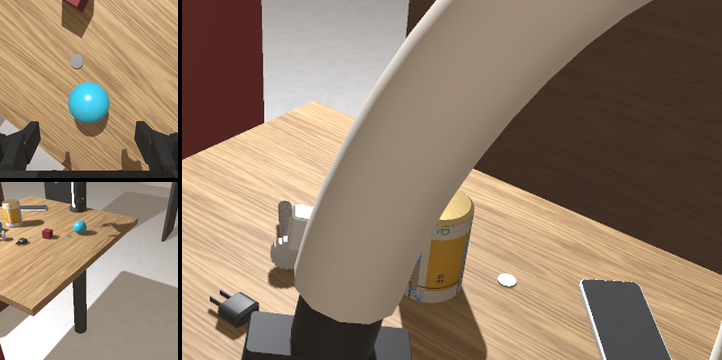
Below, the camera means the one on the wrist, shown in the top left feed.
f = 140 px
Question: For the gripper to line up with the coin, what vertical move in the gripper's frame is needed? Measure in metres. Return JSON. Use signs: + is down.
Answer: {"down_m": -0.048}

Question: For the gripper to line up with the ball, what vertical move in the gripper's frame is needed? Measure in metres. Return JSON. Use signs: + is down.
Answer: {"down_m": -0.007}

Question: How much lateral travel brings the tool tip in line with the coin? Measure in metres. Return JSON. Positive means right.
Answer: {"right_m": -0.016}

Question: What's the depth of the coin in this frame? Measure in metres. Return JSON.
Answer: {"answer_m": 0.211}

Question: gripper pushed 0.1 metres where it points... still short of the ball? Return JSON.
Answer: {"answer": false}

